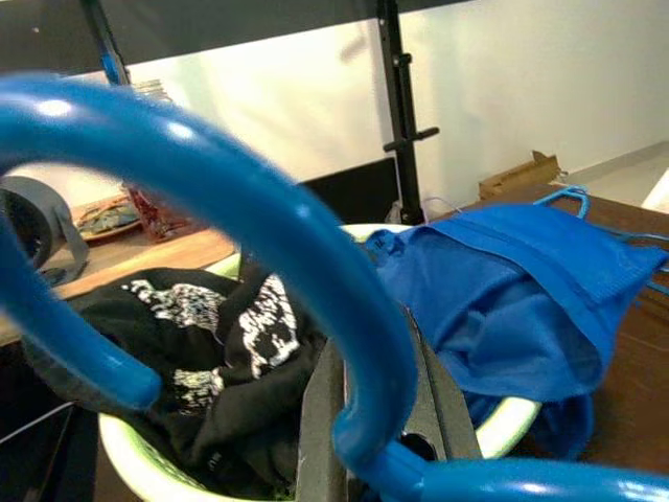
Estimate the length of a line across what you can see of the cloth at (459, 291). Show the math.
Real size ≈ 17.0 cm
Opposite edges: (373, 256), (612, 354)
Size in the image = √((612 - 373)² + (354 - 256)²) = 258 px
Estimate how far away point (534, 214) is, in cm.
28.5
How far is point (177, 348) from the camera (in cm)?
29.8
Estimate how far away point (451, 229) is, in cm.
28.3
